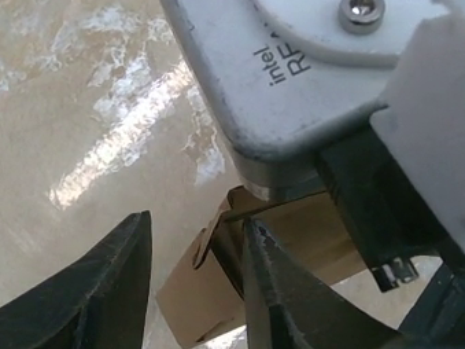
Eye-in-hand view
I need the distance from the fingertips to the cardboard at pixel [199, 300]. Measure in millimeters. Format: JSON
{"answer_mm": 48}

